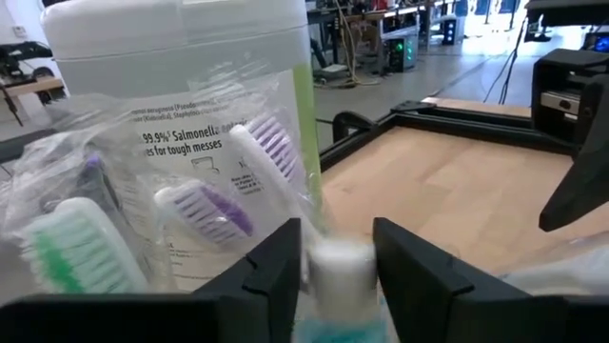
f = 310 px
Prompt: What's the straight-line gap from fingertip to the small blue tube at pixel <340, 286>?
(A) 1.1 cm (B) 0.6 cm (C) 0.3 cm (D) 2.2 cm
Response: D

